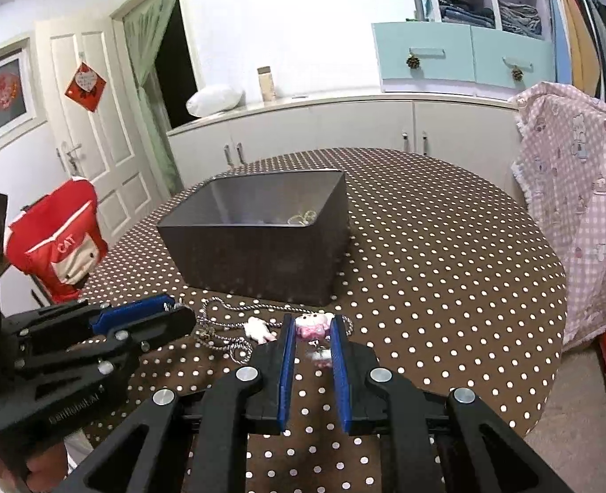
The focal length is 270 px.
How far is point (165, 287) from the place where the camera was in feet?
0.800

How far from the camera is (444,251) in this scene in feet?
0.701

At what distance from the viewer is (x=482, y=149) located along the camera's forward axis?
30.61 inches

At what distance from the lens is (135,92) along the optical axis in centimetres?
167.7

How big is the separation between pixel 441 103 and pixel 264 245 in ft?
2.959

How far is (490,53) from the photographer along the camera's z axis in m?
0.623

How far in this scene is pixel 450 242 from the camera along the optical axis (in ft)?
0.727

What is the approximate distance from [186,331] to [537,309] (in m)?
0.237

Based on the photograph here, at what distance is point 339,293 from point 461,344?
0.315 ft

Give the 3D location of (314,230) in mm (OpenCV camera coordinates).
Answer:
(6, -9, 160)

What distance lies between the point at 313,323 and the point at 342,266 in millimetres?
111

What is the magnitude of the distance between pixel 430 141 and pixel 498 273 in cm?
83.0

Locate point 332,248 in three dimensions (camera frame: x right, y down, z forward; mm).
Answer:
(21, 1, 196)

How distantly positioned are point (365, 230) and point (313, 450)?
20.0 centimetres

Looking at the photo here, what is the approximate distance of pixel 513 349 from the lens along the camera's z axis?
12.6cm

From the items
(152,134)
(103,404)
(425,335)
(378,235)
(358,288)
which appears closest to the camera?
(103,404)

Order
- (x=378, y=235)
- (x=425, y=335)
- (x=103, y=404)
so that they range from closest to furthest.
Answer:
1. (x=103, y=404)
2. (x=425, y=335)
3. (x=378, y=235)

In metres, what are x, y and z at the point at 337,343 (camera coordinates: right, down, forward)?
(0.013, 0.036, 0.096)

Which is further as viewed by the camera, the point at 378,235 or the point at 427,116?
the point at 427,116

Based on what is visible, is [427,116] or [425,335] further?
[427,116]

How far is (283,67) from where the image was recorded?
4.111 ft

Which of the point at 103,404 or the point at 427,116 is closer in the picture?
the point at 103,404

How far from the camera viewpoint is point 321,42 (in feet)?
3.641
